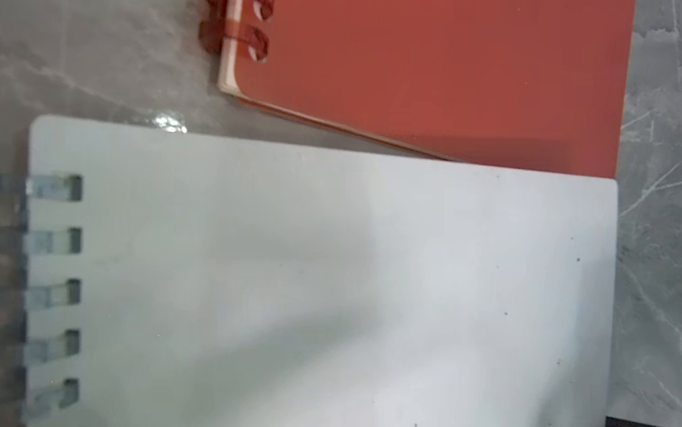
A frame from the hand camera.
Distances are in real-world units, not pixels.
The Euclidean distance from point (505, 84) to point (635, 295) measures 144 mm.
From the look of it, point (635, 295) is 237 mm from the camera.
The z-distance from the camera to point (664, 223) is 250 mm.
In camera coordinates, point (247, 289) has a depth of 109 mm.
